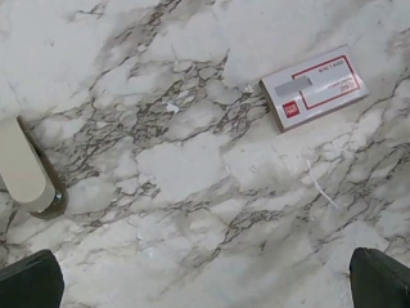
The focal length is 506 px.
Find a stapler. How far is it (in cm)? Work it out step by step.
Location: (22, 163)
Opposite edges: (3, 181), (41, 157)
Span in pixels = sqrt((41 - 3)^2 + (181 - 157)^2) = 45 px
Physical span: about 2.5 cm
Depth = focal length * physical span / span in pixels = 506 * 2.5 / 45 = 28.1 cm
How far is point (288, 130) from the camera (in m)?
0.355
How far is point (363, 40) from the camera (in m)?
0.369
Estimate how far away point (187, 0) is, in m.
0.357
